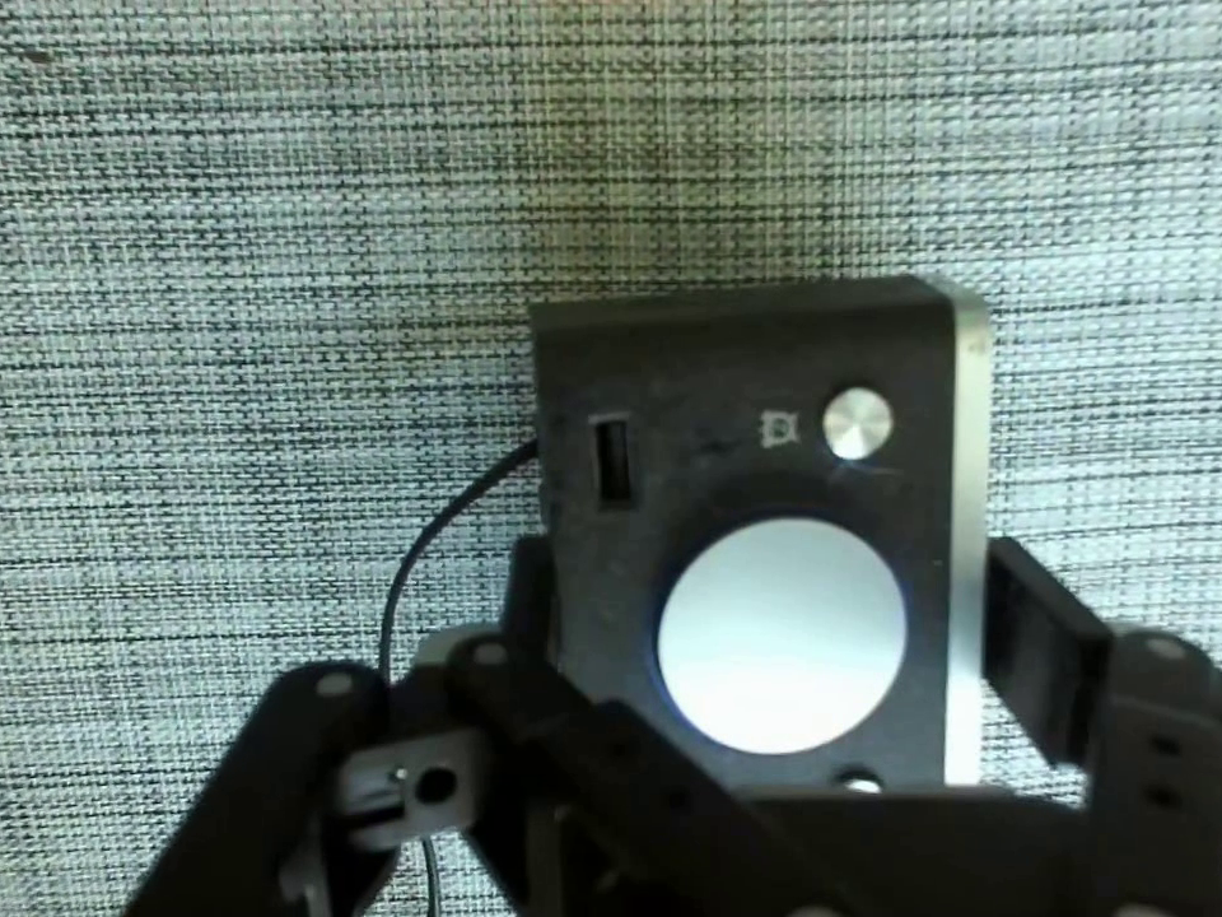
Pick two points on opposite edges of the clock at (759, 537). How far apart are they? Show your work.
Actual size ≈ 6.9 cm
Opposite edges: (548, 543), (985, 531)
Size in the image = √((985 - 548)² + (543 - 531)²) = 437 px
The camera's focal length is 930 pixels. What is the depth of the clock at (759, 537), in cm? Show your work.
Depth = focal length · actual size / size in the image = 930 · 6.9 / 437 = 14.7 cm
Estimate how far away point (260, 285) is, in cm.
20.0
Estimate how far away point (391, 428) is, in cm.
20.8
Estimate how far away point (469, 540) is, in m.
0.215
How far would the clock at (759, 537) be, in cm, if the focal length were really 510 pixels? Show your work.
Depth = focal length · actual size / size in the image = 510 · 6.9 / 437 = 8.1 cm
